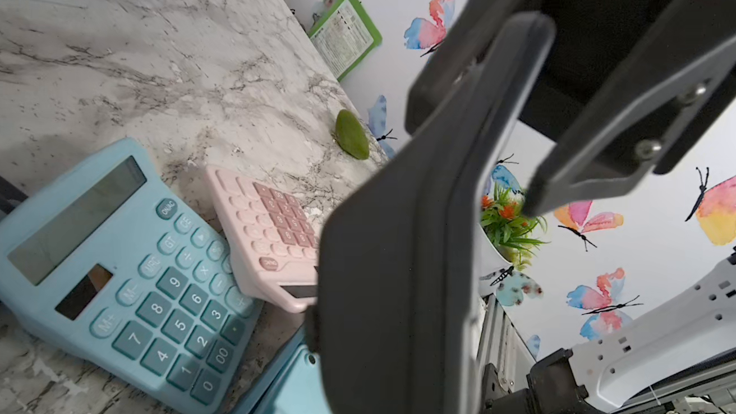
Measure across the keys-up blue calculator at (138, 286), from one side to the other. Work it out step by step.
Physical size ≈ 11.4 cm
Edges: (70, 352), (205, 223)
Size in pixels = √((205 - 70)² + (352 - 223)²) = 187 px
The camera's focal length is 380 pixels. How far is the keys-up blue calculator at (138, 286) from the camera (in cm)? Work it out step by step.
Distance = focal length × physical size / size in pixels = 380 × 11.4 / 187 = 23.2 cm
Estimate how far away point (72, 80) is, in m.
0.284
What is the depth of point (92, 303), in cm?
20.5
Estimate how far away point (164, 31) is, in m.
0.389
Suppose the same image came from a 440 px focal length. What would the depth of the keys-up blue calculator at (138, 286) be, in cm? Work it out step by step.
Distance = focal length × physical size / size in pixels = 440 × 11.4 / 187 = 26.8 cm
